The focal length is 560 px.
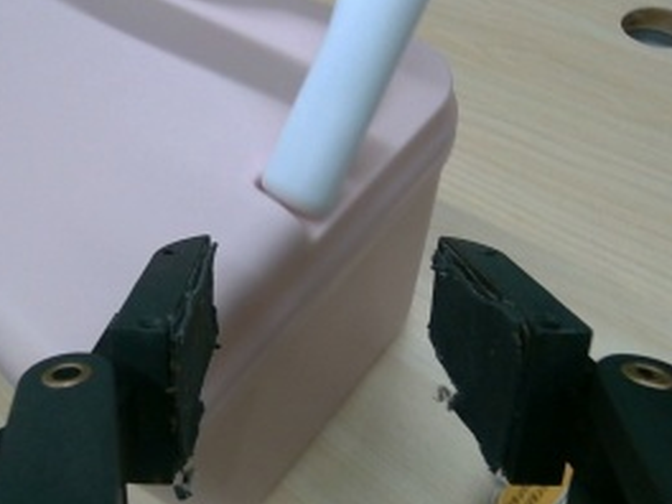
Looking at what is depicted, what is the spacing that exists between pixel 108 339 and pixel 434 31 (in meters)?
0.411

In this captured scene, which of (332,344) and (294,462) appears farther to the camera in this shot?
(294,462)

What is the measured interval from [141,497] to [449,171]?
0.803ft

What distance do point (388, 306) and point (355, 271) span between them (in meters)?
0.060

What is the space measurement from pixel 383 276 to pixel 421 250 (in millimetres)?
33

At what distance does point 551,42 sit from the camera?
415mm

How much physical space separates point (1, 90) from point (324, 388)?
161 millimetres

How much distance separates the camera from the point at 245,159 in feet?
0.525

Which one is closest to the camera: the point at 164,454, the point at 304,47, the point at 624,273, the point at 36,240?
the point at 164,454

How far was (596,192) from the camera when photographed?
334 millimetres

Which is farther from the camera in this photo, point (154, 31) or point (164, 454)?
point (154, 31)

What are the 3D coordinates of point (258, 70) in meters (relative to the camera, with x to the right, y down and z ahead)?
(-0.026, -0.061, 0.181)

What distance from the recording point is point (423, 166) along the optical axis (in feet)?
0.622

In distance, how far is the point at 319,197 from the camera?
0.150 m

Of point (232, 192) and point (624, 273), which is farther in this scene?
point (624, 273)

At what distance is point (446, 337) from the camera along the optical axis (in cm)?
9.9

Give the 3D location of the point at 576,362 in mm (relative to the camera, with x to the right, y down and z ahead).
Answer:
(31, 14, 75)

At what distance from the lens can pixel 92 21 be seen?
0.642 feet

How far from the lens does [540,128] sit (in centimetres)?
36.4

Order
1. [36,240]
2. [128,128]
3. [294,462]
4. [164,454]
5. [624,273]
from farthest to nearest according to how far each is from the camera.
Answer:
1. [624,273]
2. [294,462]
3. [128,128]
4. [36,240]
5. [164,454]

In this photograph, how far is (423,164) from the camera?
0.189 m

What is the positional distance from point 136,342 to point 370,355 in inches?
7.64

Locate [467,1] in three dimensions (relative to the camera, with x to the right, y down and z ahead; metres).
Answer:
(0.103, -0.199, 0.447)
